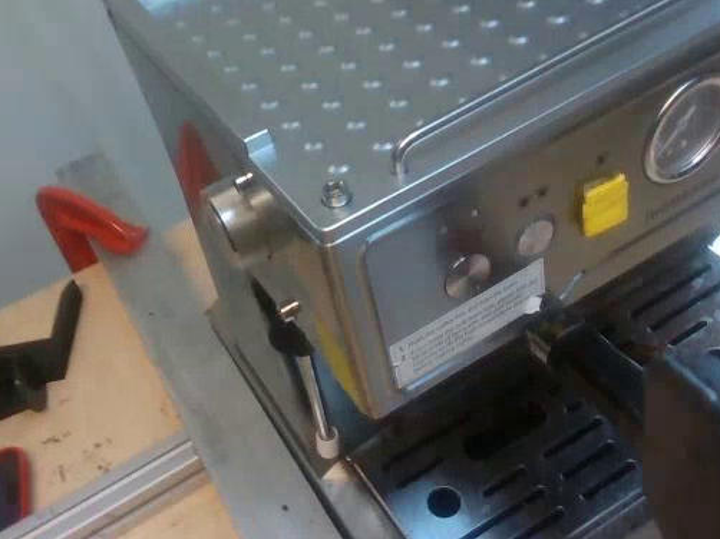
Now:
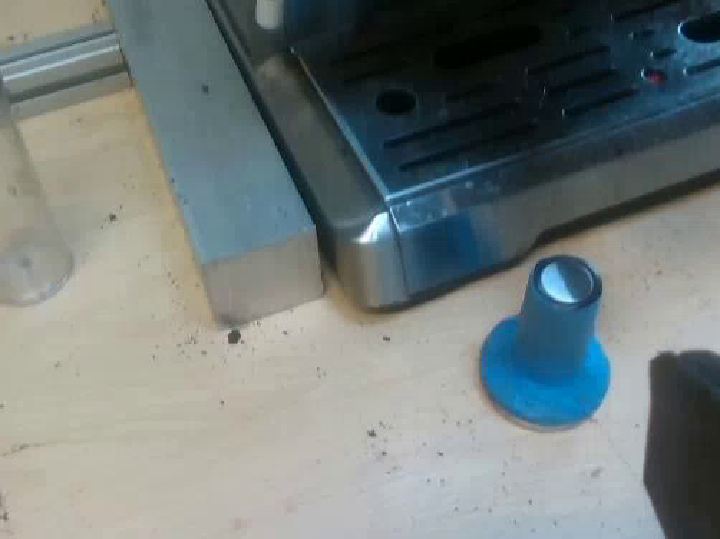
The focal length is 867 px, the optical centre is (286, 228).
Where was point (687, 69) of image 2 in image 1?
hidden
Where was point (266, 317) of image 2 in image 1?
out of view
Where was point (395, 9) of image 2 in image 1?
[422, 405]
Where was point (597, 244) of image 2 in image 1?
out of view
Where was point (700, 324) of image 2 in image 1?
out of view
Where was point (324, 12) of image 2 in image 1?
[368, 425]
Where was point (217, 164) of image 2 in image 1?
out of view
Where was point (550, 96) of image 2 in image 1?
[566, 479]
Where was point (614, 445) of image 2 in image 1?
out of view
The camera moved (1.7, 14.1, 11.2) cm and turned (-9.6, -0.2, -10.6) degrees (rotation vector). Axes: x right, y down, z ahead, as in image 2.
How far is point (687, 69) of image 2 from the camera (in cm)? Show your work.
Same point in image 1: hidden, so can't triangulate
Depth: about 39.0 cm
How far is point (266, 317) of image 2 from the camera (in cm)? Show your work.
Same point in image 1: out of view, so can't triangulate
Depth: about 38.8 cm
